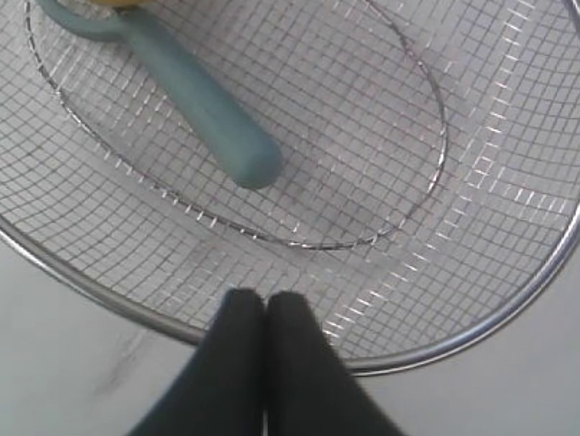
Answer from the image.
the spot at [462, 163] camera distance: 31 cm
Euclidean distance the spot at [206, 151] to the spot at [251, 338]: 22 cm
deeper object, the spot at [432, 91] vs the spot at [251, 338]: the spot at [432, 91]
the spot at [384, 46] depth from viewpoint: 31 cm
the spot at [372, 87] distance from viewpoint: 31 cm
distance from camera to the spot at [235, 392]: 9 cm
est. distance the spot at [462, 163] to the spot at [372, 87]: 5 cm
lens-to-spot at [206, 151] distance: 31 cm
